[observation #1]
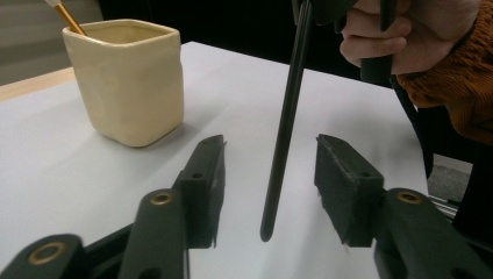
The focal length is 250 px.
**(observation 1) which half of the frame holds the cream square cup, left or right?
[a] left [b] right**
[a] left

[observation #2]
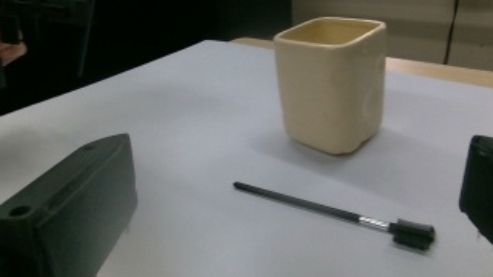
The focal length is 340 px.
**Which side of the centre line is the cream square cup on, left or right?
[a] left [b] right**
[b] right

